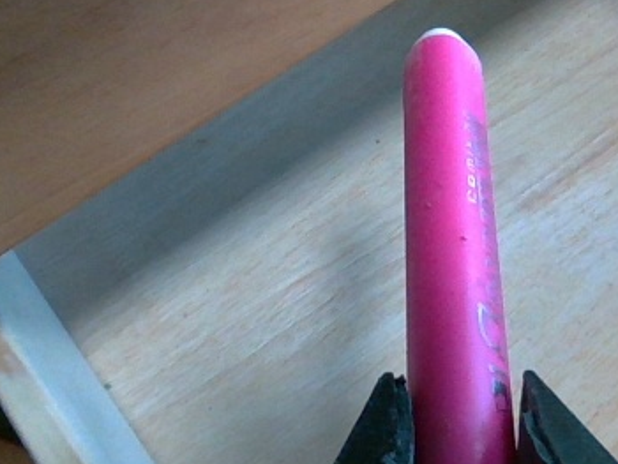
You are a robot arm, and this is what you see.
Camera-to-pink marker at (454, 260) range? Answer in a sentence.
The camera is 10.6 centimetres from the pink marker at (454, 260).
which is deeper pixel (535, 64) or pixel (143, 307)
Tell me briefly.
Pixel (535, 64), by depth.
Does pixel (295, 23) appear closer to the camera than pixel (520, 94) in this picture? Yes or no?
yes
I want to know how far pixel (301, 277) is from the camera. Answer in a sentence.
Pixel (301, 277) sits about 25.7 centimetres away.
Where along the depth axis is pixel (120, 265), counting from the camera? Tell me briefly.
26.2 centimetres from the camera.
What's the depth of pixel (364, 161) in this frame? Tell me briefly.
About 27.7 centimetres from the camera.
